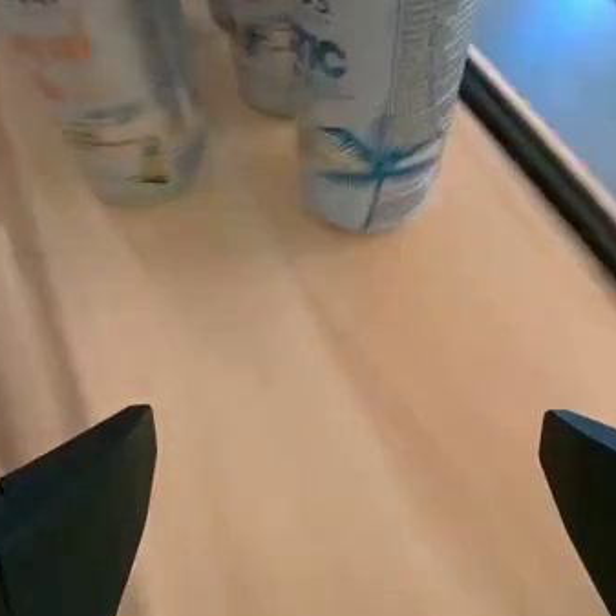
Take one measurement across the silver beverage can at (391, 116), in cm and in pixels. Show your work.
Real size ≈ 5.1 cm
Endpoints: (298, 116), (450, 116)
Size in pixels = 450 − 298 = 152 px
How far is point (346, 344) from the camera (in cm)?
22.1
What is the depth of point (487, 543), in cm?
18.8
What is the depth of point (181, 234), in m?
0.245
